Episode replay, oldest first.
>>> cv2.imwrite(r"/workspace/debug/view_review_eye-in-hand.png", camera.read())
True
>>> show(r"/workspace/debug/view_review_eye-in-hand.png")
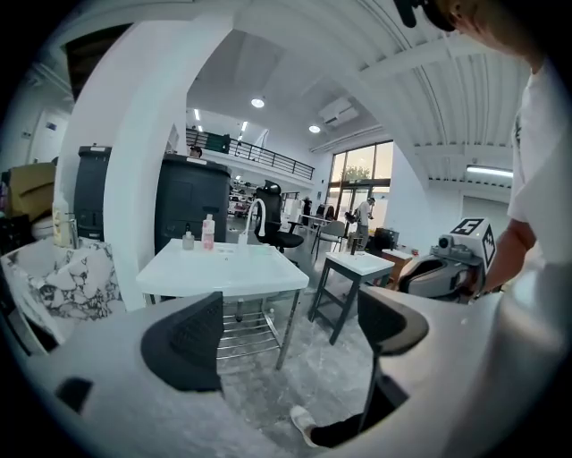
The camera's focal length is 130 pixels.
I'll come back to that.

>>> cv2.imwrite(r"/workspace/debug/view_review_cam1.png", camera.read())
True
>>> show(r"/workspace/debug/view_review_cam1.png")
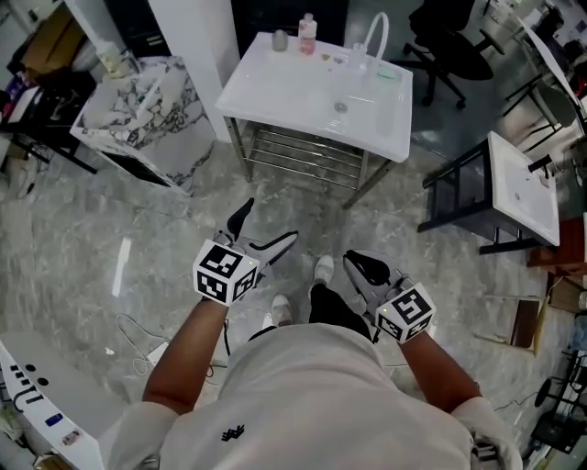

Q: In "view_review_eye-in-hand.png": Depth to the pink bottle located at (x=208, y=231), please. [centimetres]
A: Approx. 70.0 centimetres.
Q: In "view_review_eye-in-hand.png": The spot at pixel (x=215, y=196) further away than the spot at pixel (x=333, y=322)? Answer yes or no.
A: No.
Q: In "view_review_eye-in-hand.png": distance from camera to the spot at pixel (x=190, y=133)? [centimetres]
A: Approx. 412.4 centimetres.
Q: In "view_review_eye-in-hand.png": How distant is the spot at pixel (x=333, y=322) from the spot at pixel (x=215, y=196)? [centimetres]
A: Approx. 148.8 centimetres.
